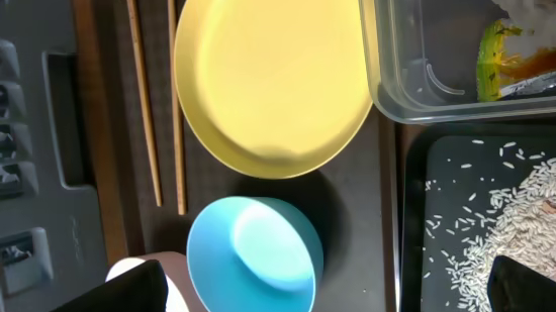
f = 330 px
In the pointing direction, the distance still to close between the jaws and the white tissue located at (551, 12) is 107 millimetres.
Relative to the jaws, the side-to-side position of the black tray located at (443, 142) is 86 millimetres to the right.
The alignment correction needed for the white tissue located at (551, 12) in the gripper's frame is 113 millimetres to the right and 75 millimetres up.
The light blue bowl located at (255, 253) lies to the gripper's left.
